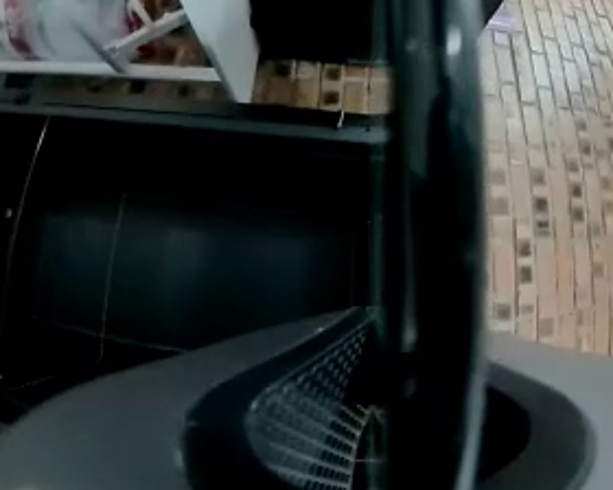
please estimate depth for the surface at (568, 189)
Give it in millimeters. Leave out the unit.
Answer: 690
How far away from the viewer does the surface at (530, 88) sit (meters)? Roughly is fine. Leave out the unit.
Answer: 0.70
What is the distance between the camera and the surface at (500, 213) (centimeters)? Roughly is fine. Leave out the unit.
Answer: 70
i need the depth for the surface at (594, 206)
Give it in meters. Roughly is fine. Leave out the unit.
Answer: 0.69
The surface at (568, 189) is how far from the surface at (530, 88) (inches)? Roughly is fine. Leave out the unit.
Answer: 12
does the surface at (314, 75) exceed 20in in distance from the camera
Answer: Yes.
